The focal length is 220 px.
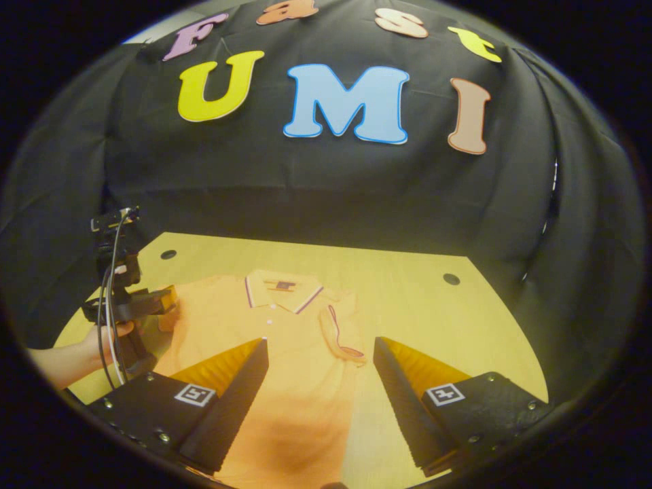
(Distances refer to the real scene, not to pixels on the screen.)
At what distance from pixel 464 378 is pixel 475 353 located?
14.91 inches

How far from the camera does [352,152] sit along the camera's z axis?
56.5 centimetres

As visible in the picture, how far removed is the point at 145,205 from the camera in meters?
0.633

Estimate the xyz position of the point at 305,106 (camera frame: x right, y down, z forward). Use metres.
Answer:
(-0.055, -0.452, 0.504)

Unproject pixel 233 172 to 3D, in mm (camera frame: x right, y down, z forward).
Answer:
(-287, -255, 600)

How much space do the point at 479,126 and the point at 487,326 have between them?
65.7cm

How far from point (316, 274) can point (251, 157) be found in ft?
1.425

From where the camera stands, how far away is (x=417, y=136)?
51.9cm

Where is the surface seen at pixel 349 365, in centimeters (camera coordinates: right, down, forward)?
(3.9, 22.0, 29.9)

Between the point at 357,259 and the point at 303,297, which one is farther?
the point at 357,259

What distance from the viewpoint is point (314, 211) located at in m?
0.650

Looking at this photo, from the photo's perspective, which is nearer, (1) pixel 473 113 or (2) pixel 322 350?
(2) pixel 322 350

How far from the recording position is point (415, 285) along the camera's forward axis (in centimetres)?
51.1

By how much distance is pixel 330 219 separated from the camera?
65.8 cm

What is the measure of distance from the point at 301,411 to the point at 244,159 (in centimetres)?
70.6

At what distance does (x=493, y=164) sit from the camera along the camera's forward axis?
1.664 feet

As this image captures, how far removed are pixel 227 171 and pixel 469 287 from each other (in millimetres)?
819

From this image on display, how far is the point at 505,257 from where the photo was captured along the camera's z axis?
576mm

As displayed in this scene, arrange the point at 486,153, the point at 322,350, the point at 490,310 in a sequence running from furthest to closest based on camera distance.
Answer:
the point at 486,153
the point at 490,310
the point at 322,350

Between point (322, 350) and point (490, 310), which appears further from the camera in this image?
point (490, 310)

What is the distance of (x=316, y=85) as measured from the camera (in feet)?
1.534

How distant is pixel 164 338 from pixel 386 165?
28.64 inches

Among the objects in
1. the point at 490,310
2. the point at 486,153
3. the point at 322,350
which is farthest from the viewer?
the point at 486,153
